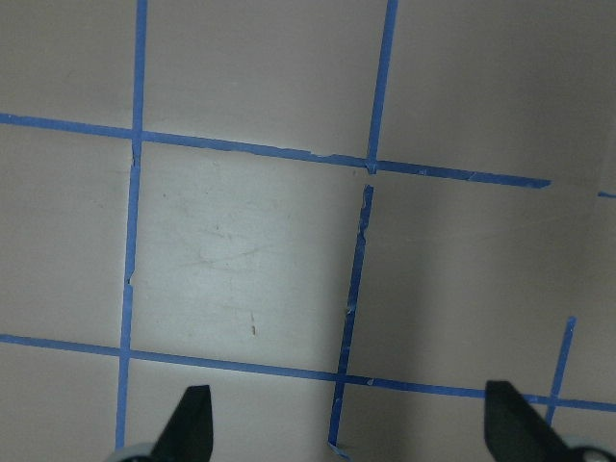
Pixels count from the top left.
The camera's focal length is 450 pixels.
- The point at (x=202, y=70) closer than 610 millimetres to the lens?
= Yep.
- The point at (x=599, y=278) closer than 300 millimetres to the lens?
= Nope.
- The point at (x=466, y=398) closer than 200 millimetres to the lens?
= Nope.
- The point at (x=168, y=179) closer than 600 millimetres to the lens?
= Yep.
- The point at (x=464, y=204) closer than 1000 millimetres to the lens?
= Yep.
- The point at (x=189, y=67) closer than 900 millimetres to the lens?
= Yep.
